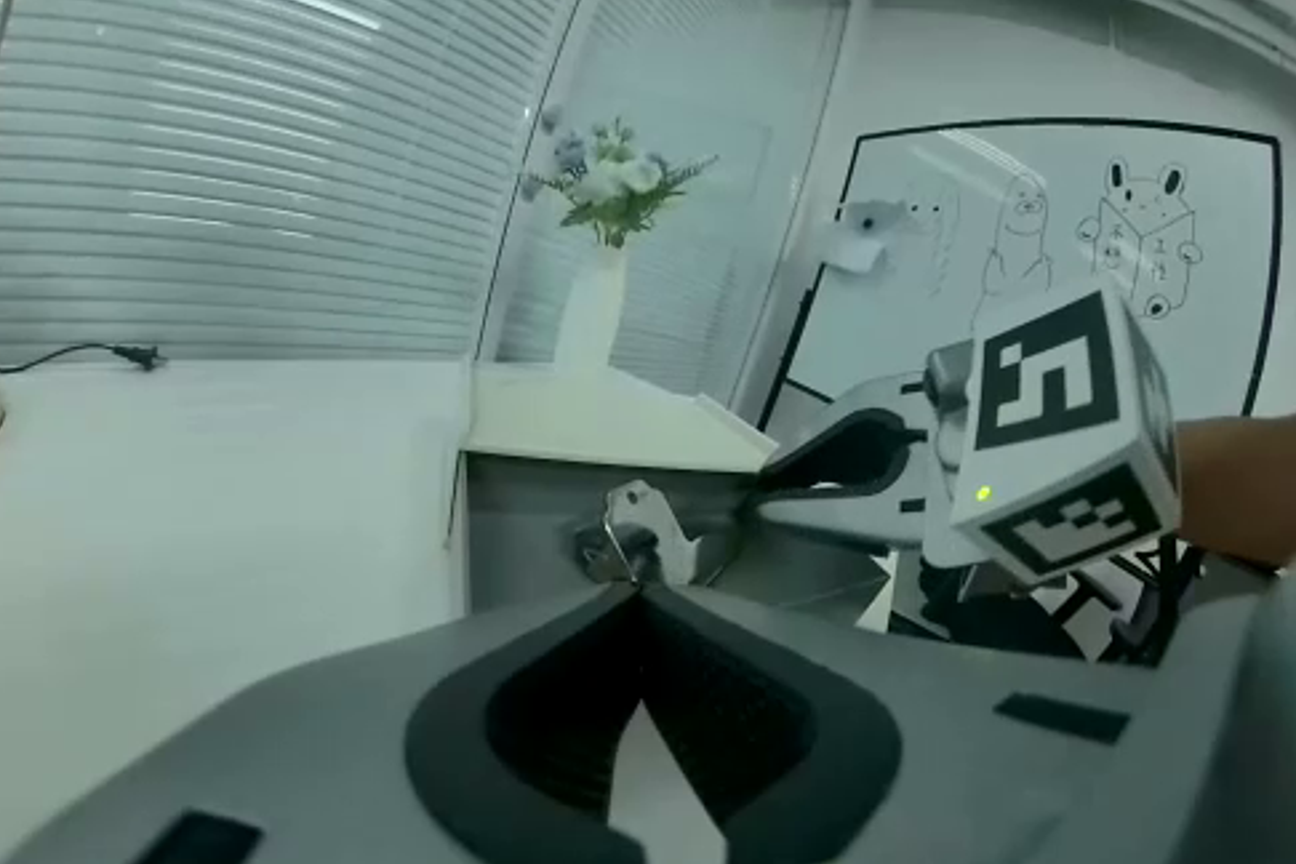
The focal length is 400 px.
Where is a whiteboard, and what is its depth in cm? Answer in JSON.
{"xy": [974, 217], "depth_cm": 80.2}
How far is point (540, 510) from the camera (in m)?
0.255
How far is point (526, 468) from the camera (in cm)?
24.0
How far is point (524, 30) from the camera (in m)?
0.453
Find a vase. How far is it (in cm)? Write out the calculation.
Location: (590, 326)
Opposite edges: (579, 366), (609, 247)
Size in the image = sqrt((609 - 579)**2 + (366 - 247)**2) = 123 px
True size ~ 15.3 cm
Distance from the camera = focal length * true size / size in the image = 400 * 15.3 / 123 = 49.8 cm
